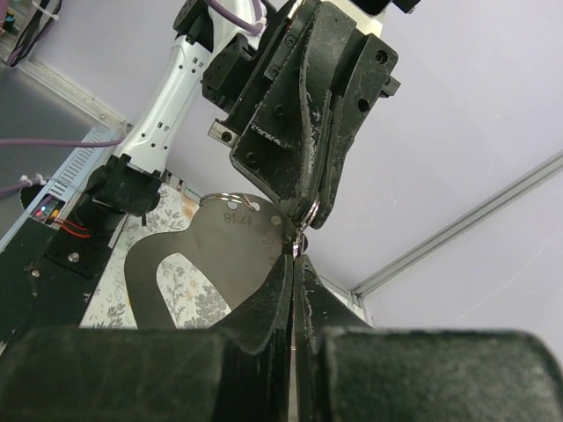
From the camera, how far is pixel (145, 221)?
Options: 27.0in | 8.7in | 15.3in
27.0in
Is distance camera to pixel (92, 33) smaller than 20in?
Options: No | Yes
No
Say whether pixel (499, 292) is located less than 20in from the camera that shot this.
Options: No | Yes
No
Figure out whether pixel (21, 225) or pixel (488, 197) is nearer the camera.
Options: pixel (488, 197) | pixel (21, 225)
pixel (21, 225)
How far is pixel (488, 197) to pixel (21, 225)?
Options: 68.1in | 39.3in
39.3in
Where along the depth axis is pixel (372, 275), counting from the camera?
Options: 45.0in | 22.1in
45.0in
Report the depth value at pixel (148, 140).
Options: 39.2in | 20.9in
20.9in
